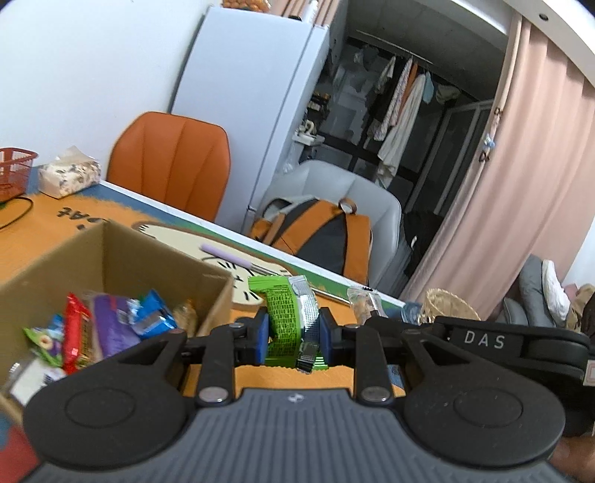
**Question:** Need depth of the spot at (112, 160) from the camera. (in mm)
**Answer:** 808 millimeters

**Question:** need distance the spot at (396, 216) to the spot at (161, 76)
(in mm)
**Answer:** 1040 millimeters

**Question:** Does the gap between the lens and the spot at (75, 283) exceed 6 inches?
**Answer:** yep

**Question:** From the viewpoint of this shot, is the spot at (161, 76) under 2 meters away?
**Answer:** yep

